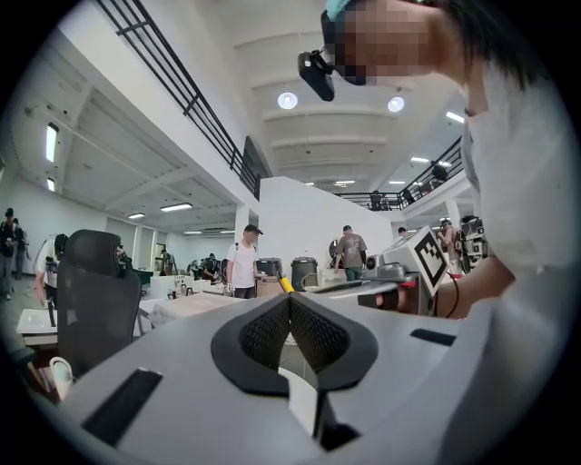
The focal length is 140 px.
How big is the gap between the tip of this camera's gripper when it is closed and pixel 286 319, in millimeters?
24

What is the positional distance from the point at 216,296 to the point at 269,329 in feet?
5.045

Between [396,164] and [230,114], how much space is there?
6910 mm

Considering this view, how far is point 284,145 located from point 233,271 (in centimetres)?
531.3

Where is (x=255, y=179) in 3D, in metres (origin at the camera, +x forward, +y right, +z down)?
(4.253, -1.112, -1.676)

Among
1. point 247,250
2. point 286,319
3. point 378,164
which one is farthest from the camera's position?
point 378,164

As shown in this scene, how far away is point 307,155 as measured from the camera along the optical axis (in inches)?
219.36

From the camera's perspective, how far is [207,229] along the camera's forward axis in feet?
17.940

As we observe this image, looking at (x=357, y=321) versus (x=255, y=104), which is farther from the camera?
(x=255, y=104)

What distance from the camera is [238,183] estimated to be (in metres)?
2.899

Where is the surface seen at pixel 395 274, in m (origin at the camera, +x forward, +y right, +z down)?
(0.124, 0.116, 0.049)

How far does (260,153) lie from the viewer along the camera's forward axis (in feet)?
15.079

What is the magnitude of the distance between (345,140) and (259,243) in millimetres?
5087

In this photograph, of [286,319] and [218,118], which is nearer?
[286,319]

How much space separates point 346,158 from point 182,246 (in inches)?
338.07

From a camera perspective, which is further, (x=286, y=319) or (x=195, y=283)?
(x=195, y=283)

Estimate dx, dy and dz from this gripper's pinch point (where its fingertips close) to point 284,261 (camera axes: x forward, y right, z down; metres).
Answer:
(3.332, -0.135, 0.733)

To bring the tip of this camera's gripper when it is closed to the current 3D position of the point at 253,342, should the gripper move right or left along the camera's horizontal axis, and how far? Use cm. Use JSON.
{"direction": "left", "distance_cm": 2.9}

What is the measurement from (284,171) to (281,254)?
446.7 centimetres

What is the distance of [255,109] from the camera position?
3.498 m

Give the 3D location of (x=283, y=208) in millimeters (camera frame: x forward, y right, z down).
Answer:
(3860, -167, -630)

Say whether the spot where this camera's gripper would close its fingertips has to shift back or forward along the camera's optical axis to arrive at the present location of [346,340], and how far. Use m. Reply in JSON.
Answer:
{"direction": "back", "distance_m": 0.057}

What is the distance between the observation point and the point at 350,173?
6289 mm

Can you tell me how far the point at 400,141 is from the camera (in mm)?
3929

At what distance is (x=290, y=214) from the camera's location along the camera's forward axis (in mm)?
3787

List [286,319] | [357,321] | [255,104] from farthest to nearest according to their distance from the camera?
1. [255,104]
2. [286,319]
3. [357,321]

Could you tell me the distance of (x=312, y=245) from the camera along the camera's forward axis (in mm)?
3488
